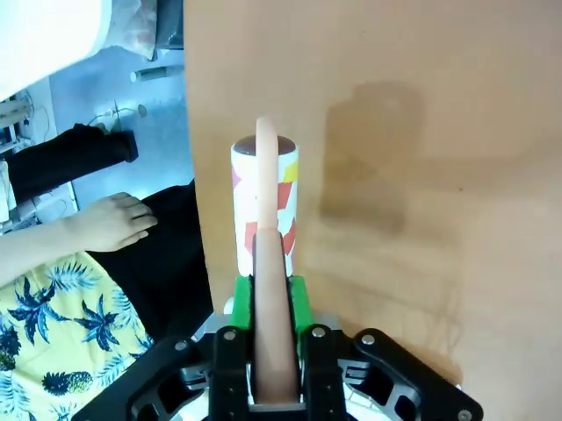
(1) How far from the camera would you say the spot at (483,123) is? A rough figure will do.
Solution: The camera is 18 cm from the spot at (483,123).
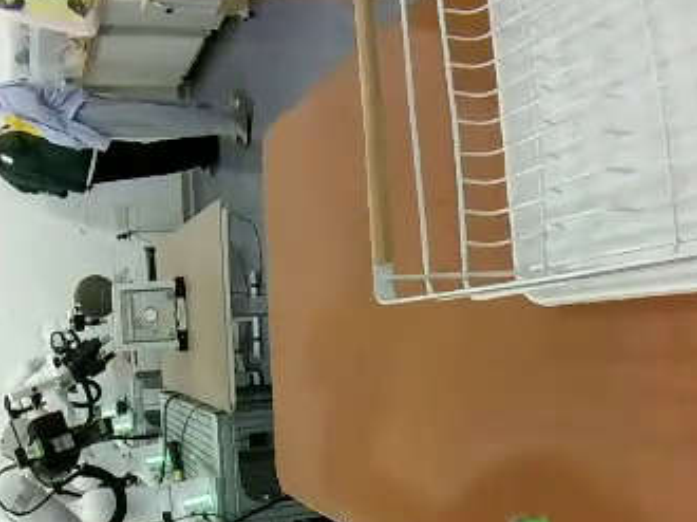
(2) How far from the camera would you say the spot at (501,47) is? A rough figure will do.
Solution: The camera is 66 cm from the spot at (501,47).
